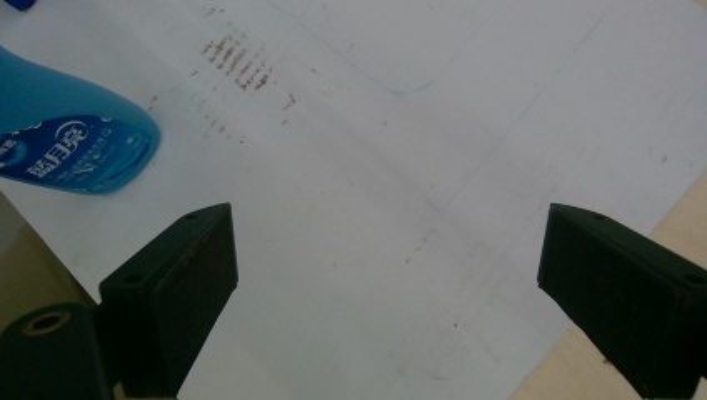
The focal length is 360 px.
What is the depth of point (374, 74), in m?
0.31
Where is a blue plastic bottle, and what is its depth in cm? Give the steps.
Position in the image: (79, 137)
Edge pixels: (43, 185), (85, 82)
Apparent size = √((85 − 43)² + (185 − 82)²) = 111 px
Physical size ≈ 8.1 cm
Distance from the camera = focal length × physical size / apparent size = 360 × 8.1 / 111 = 26.3 cm
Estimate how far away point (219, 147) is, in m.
0.32
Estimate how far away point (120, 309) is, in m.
0.06
